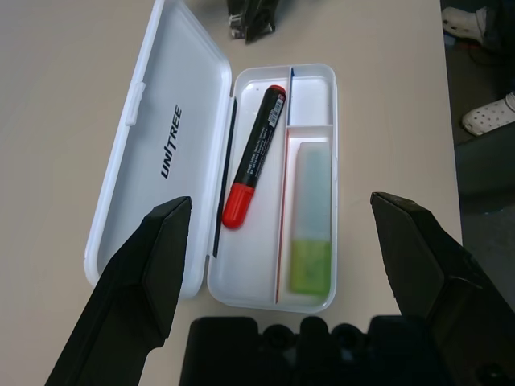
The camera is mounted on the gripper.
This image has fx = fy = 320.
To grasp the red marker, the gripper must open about 0.017 metres.
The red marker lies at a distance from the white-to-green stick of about 0.063 metres.
